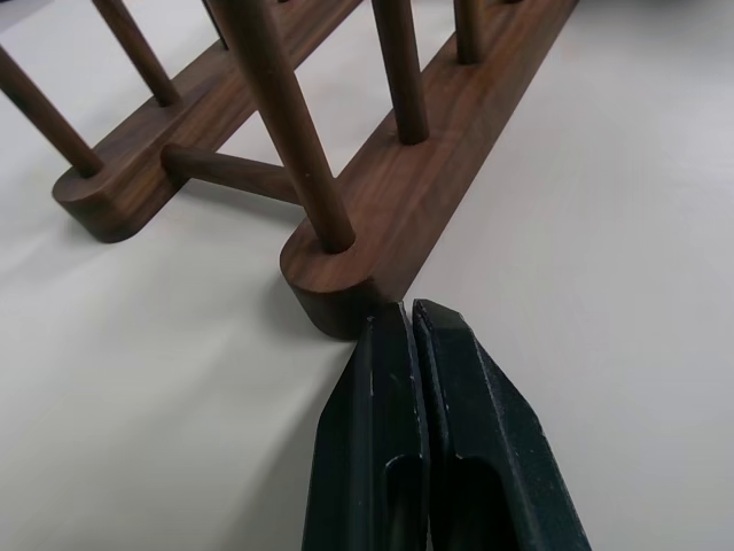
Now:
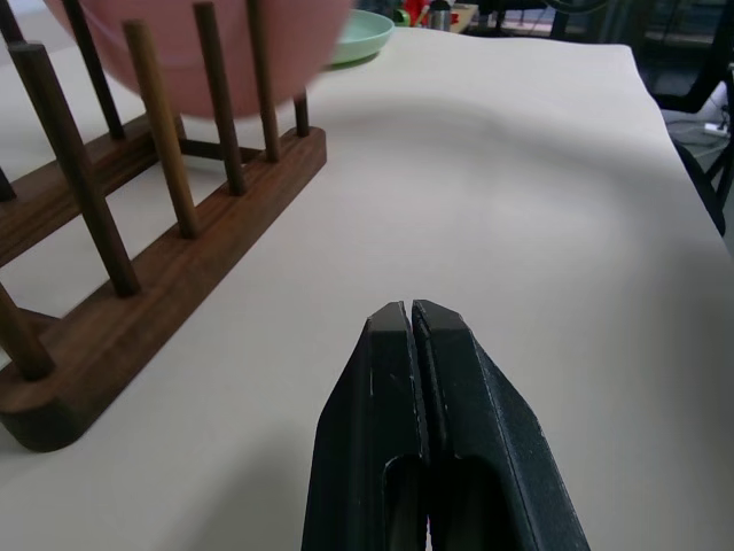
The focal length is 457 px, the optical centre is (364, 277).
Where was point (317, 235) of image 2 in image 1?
[632, 52]
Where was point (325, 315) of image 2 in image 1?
[689, 163]
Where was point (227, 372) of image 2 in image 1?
[563, 246]
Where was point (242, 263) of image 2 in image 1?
[531, 98]
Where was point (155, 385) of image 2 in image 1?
[465, 261]
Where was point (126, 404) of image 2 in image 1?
[436, 285]
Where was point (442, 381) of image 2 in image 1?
on the gripper
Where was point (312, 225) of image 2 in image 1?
[618, 38]
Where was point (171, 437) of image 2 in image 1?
[512, 333]
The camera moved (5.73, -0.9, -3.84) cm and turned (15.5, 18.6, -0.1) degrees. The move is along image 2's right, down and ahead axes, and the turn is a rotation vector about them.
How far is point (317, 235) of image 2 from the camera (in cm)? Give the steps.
Same point in image 1: (632, 52)
Lens distortion: small
Without the rotation = (632, 52) rotated by (-15.5, -18.6, 0.1) degrees = (446, 208)
Parallax in x = 446 - 317 = 129 px
Pixels from centre = 446 - 364 = 82 px
Depth = (focal length · move right - pixels from centre · move ahead) / parallax = (457 · 5.73 - 82 · (-3.84)) / 129 = (2618.61 - (-314.88)) / 129 = 2933.49 / 129 = 22.7 cm
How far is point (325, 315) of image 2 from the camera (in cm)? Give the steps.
Same point in image 1: (689, 163)
Lens distortion: too large to triangulate
Depth ≈ 17.8 cm
